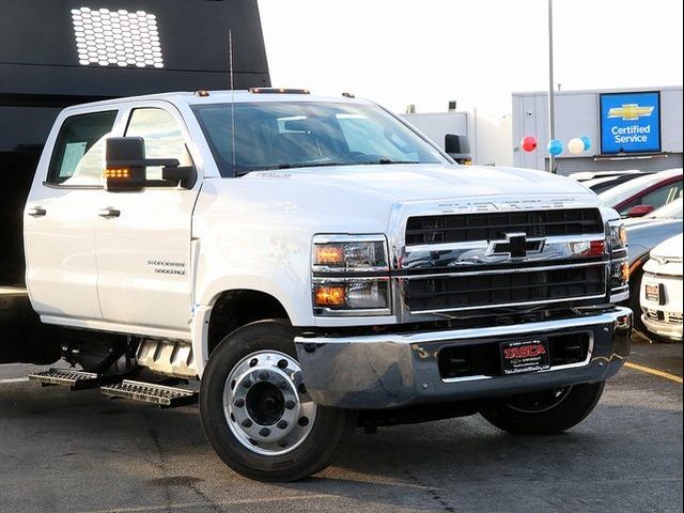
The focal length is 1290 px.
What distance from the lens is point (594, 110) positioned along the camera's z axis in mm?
57406

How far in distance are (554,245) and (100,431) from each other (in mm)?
3458

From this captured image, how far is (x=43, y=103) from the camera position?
914cm

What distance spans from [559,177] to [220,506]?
2.59m

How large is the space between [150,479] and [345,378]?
1.40 m

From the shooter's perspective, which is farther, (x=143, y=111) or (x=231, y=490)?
(x=143, y=111)

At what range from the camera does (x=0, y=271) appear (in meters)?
9.38

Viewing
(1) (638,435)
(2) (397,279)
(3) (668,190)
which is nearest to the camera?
(2) (397,279)

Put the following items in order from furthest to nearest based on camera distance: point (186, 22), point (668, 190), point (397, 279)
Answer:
point (668, 190) → point (186, 22) → point (397, 279)

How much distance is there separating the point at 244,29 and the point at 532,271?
14.0ft

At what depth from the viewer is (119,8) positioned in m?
9.65

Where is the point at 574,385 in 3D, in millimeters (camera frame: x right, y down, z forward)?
(1276, 707, 7074)

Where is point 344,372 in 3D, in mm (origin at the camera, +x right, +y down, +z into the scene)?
(13, 554, 6156)

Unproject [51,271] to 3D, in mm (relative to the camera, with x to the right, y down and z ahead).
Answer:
(-1851, 99, 8219)

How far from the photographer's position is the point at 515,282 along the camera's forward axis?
6.48 metres

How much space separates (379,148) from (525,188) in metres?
1.45

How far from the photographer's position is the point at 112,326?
25.7ft

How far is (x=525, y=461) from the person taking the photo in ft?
23.1

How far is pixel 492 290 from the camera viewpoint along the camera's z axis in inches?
252

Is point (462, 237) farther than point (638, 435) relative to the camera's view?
No

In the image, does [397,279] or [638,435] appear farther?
[638,435]

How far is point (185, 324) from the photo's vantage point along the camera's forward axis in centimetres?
721

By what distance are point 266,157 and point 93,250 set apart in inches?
50.0
